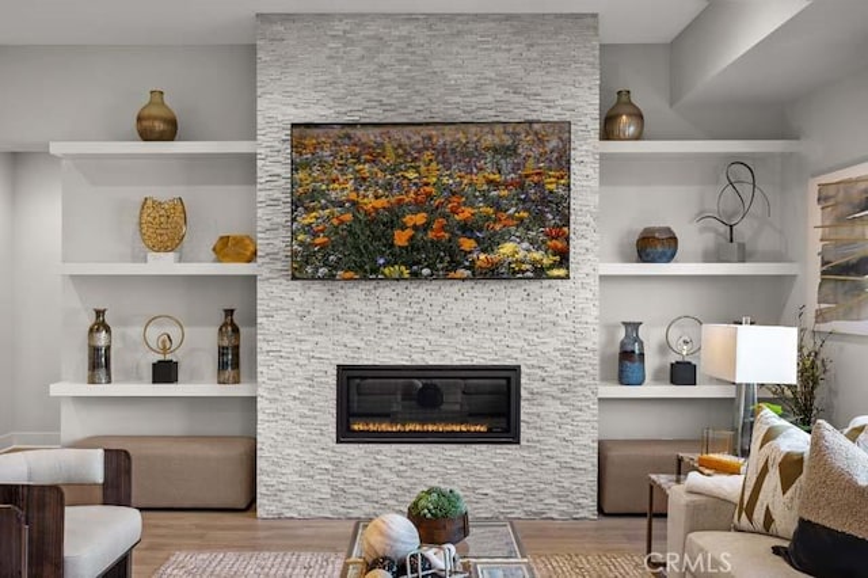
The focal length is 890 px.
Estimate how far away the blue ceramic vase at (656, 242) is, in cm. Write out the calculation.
Edge pixels: (635, 244), (678, 244)
Actual size: about 25.5 cm
Apparent size = 678 - 635 = 43 px
Depth = focal length * actual size / apparent size = 890 * 25.5 / 43 = 527.8 cm
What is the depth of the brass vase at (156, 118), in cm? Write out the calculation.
Edge pixels: (157, 89), (156, 141)
Actual size: about 31.0 cm
Apparent size = sqrt((157 - 156)^2 + (141 - 89)^2) = 52 px
Depth = focal length * actual size / apparent size = 890 * 31.0 / 52 = 530.6 cm
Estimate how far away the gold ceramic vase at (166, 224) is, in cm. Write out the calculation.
Edge pixels: (155, 197), (155, 253)
Actual size: about 33.6 cm
Apparent size = 253 - 197 = 56 px
Depth = focal length * actual size / apparent size = 890 * 33.6 / 56 = 534.0 cm
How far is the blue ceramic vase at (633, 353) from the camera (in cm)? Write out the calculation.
Edge pixels: (632, 321), (631, 386)
Actual size: about 38.3 cm
Apparent size = sqrt((632 - 631)^2 + (386 - 321)^2) = 65 px
Depth = focal length * actual size / apparent size = 890 * 38.3 / 65 = 524.4 cm
